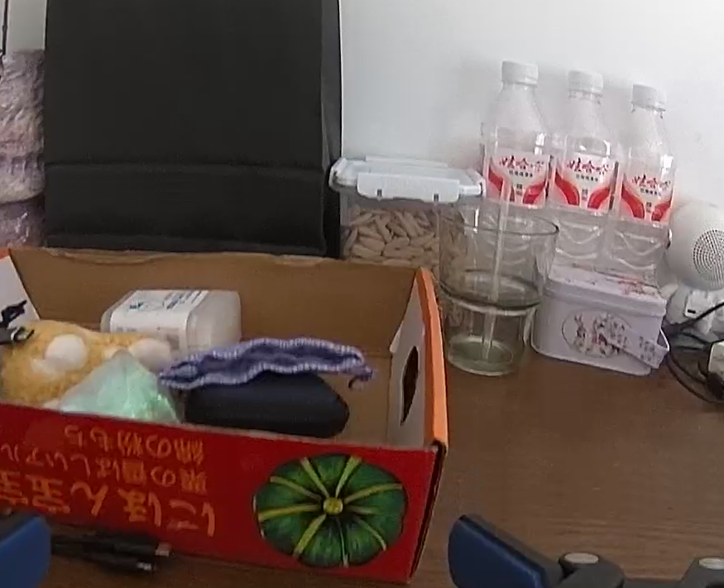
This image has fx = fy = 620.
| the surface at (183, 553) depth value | 23.9cm |
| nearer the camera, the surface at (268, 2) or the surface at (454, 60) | The surface at (268, 2) |
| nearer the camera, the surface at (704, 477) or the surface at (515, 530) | The surface at (515, 530) |
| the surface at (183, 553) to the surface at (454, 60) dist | 47.1cm |
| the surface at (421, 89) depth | 54.8cm |
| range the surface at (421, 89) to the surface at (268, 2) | 17.5cm |
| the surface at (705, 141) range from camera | 52.8cm |
